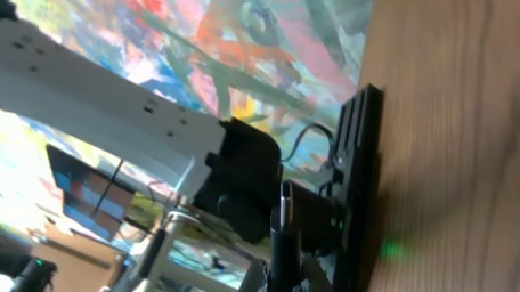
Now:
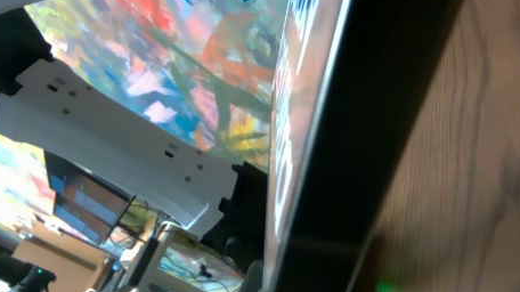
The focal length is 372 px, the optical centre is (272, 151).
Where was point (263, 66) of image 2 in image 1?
[260, 44]
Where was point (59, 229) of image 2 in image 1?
[71, 230]
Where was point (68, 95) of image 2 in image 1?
[36, 52]
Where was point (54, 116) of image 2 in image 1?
[23, 71]
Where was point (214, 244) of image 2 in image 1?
[206, 204]
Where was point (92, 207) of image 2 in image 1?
[100, 203]
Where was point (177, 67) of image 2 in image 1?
[172, 52]
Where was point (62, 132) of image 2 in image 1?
[33, 88]
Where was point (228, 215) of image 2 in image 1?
[216, 170]
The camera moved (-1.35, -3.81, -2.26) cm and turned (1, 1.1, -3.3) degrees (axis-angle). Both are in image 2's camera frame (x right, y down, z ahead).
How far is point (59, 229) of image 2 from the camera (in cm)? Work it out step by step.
In image 1: (71, 230)
Lens distortion: small
With the camera's turn undone = (71, 230) rotated by (-1, -1.1, 3.3) degrees = (56, 226)
Shift in x = 56 - 59 = -3 px, too small to triangulate
Depth ≈ 350.8 cm
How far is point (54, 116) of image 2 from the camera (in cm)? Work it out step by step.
In image 1: (23, 71)
Lens distortion: small
With the camera's turn undone = (23, 71) rotated by (-1, -1.1, 3.3) degrees = (18, 62)
Shift in y = 62 - 116 = -54 px
Pixels from centre = 62 - 151 = -89 px
Depth = (focal length × move down - pixels from centre × move ahead) / shift = (372 × (-3.81) - (-89) × (-2.26)) / (-54) = (-1417.32 - 201.14) / (-54) = -1618.46 / (-54) = 30.0 cm
